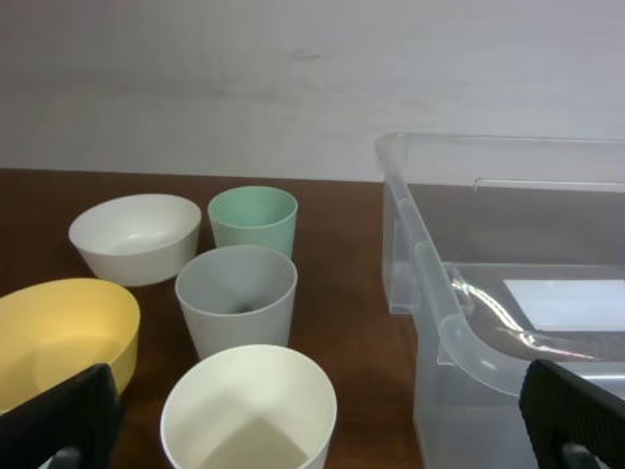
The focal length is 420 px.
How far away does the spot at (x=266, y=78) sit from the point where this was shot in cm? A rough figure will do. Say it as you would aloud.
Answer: Fifty-seven centimetres.
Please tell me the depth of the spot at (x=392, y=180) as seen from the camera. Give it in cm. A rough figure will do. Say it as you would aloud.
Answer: Twenty-eight centimetres.
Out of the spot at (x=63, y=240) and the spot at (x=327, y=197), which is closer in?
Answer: The spot at (x=63, y=240).
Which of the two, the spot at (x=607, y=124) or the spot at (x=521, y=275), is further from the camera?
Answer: The spot at (x=607, y=124).
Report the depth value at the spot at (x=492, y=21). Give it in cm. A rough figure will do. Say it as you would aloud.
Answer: Fifty-two centimetres.
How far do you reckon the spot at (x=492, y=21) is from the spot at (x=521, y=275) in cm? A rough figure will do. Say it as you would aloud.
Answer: Thirty-two centimetres.
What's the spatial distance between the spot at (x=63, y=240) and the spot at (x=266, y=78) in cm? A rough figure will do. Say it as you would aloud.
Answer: Thirty-two centimetres.
